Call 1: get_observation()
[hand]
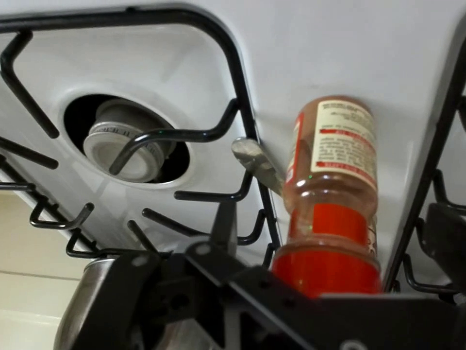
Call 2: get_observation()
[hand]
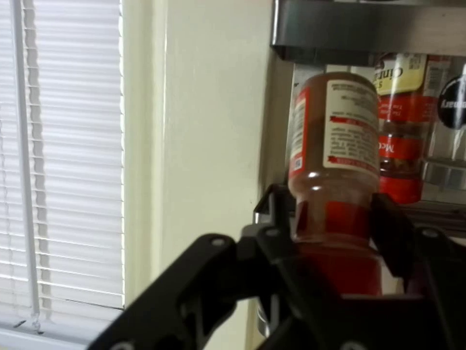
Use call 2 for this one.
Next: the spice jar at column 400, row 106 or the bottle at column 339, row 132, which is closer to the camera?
The bottle
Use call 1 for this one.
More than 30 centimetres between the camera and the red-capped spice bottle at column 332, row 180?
No
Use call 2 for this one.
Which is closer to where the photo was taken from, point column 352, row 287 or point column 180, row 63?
Point column 352, row 287
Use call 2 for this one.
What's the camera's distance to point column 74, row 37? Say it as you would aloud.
Forty-one centimetres
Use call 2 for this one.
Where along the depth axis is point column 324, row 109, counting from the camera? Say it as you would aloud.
Sixteen centimetres
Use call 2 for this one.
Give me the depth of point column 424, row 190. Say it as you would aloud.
Twenty-seven centimetres
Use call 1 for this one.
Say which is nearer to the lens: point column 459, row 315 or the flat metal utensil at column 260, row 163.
Point column 459, row 315
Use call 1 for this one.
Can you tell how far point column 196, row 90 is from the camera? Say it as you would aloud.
Twenty-three centimetres
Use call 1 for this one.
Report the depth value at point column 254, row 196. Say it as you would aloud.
Twenty-eight centimetres
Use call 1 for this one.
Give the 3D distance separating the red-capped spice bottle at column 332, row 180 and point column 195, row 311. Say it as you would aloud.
Eight centimetres
